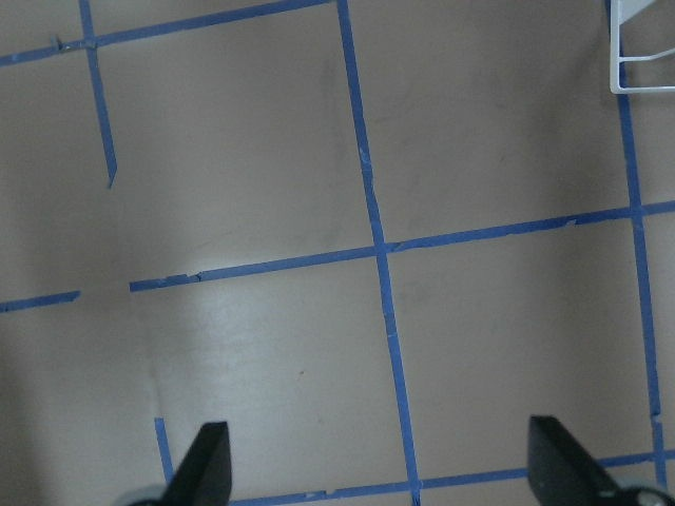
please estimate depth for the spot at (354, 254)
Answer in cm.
Estimated at 47.1cm.
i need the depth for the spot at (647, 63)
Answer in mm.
438mm, roughly.
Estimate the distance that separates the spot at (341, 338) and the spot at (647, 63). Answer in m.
approx 0.377m
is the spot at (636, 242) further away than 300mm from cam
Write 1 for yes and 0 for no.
1
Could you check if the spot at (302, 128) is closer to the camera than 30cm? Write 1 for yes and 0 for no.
0
